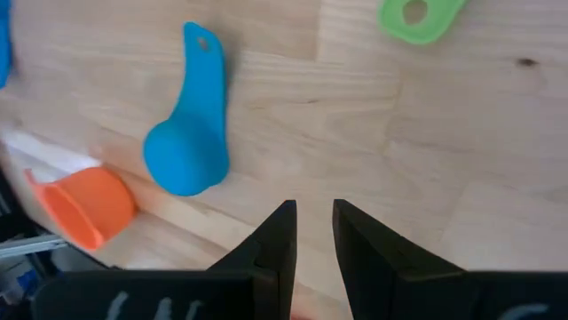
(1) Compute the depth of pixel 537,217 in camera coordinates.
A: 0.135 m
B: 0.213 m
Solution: A
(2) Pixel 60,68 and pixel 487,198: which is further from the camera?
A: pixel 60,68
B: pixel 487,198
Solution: A
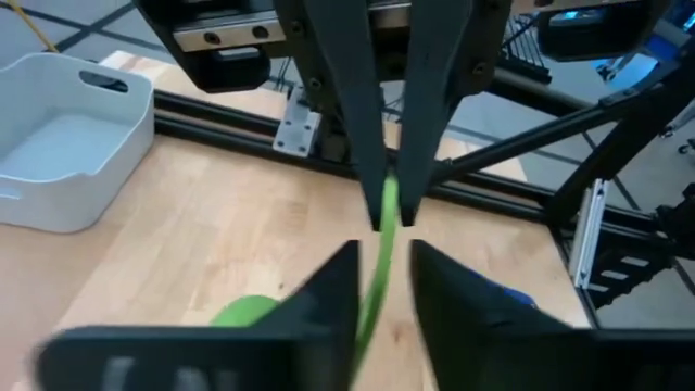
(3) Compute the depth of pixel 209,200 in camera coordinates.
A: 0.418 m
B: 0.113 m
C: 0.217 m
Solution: A
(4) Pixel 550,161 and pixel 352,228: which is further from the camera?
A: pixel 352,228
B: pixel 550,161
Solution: B
